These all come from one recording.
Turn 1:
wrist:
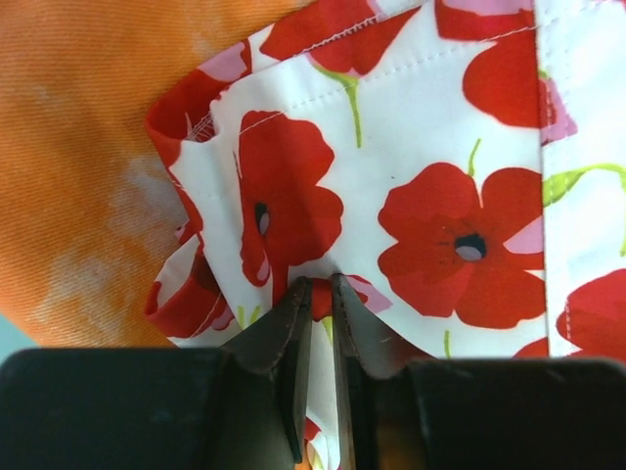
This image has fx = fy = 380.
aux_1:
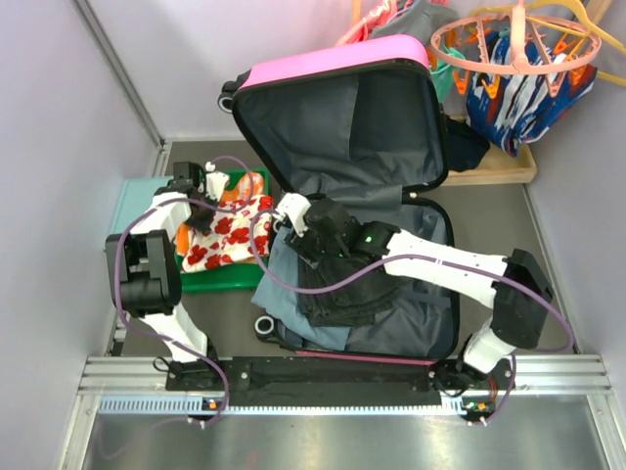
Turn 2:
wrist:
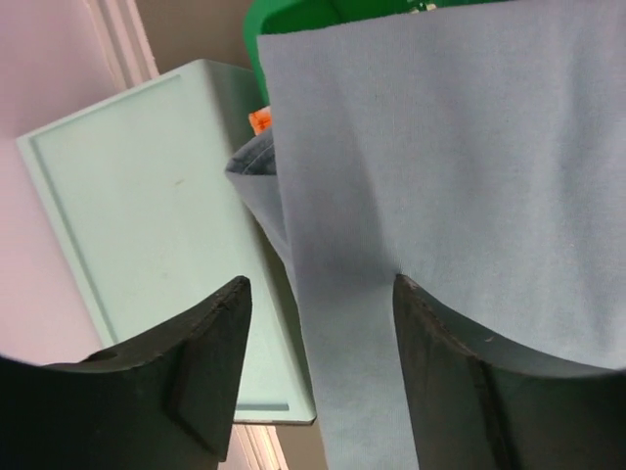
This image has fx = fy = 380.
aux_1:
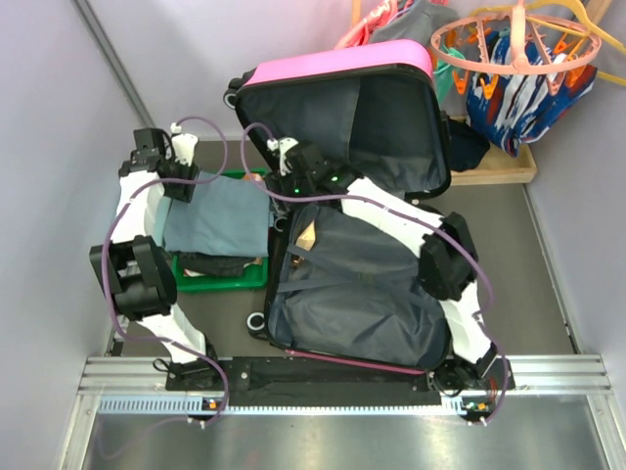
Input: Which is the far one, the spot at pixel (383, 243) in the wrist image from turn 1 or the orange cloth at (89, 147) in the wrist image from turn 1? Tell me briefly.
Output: The farther one is the spot at pixel (383, 243) in the wrist image from turn 1.
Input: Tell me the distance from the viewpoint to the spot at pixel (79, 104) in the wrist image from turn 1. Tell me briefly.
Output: I'd estimate 10.8 cm.
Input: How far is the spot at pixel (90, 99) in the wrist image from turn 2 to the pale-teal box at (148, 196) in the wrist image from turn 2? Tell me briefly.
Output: About 13.0 cm apart.
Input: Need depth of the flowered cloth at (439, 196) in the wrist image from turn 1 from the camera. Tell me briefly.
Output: Around 12.7 cm.
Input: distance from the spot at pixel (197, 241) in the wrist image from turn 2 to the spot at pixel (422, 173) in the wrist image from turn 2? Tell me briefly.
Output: About 15.0 cm, straight-line.
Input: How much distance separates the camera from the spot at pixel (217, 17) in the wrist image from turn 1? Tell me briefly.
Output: Roughly 11.5 cm.
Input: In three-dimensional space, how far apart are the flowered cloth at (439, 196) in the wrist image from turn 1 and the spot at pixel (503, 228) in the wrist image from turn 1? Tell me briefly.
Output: Somewhere around 2.4 cm.
